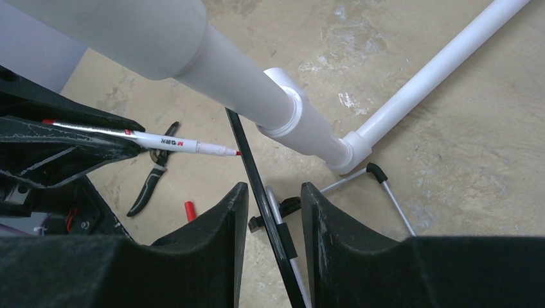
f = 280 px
The surface at [332, 76] and the surface at [457, 74]: which of them is farther from the lens? Answer in a sentence.
I think the surface at [332, 76].
Please tell me the depth of the surface at [87, 78] as seen from the camera. Tell me briefly.
Approximately 618 mm.
Please tell me the depth of the surface at [137, 203] as seen from the camera. Tell me briefly.
Roughly 450 mm from the viewpoint.
